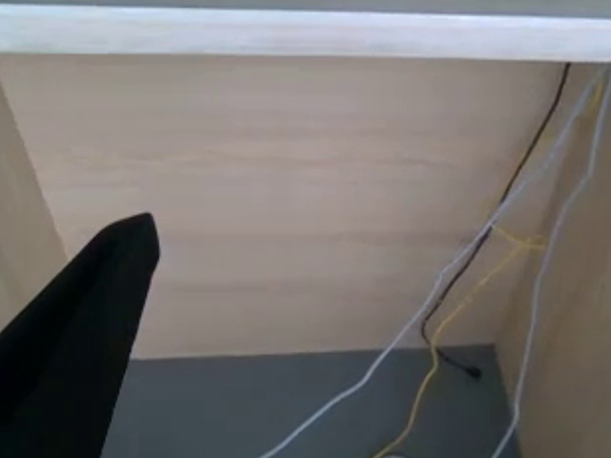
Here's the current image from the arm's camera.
> Tell me the distance between the spot at x=422, y=124 and the spot at x=215, y=337. Report lengths in centimetres. Round it. Reply in plain English.
~55 centimeters
> Let me know the depth of the spot at x=416, y=381. Report lengths in centimetres. Round it. Reply in plain English.
The depth is 118 centimeters.
> Based on this photo, what's the distance between the spot at x=416, y=381 and the spot at x=190, y=449, in centimetres? Round it. Reply in plain English.
It comes to 41 centimeters.
> How far into the scene is the spot at x=168, y=395, counting from the camera, in centimetres? Round it. Reply in plain English.
Estimated at 118 centimeters.
> How far into the scene is the spot at x=546, y=80, counting from the camera, in centimetres? Round it. Reply in plain English.
About 83 centimeters.
